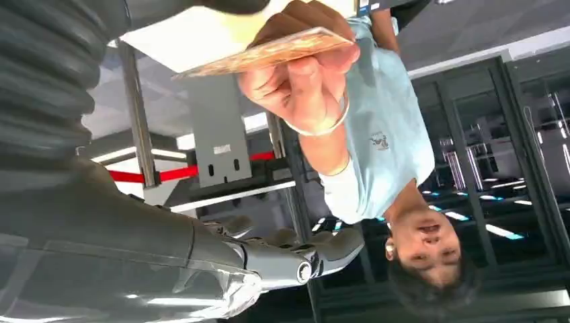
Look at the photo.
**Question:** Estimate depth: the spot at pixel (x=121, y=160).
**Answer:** around 275.8 centimeters

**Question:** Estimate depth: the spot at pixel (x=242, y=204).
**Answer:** around 359.2 centimeters

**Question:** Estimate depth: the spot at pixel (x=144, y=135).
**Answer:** around 143.3 centimeters

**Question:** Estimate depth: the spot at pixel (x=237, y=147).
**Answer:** around 114.2 centimeters

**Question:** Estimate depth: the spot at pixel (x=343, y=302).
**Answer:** around 327.4 centimeters

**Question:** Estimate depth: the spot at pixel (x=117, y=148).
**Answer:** around 280.3 centimeters

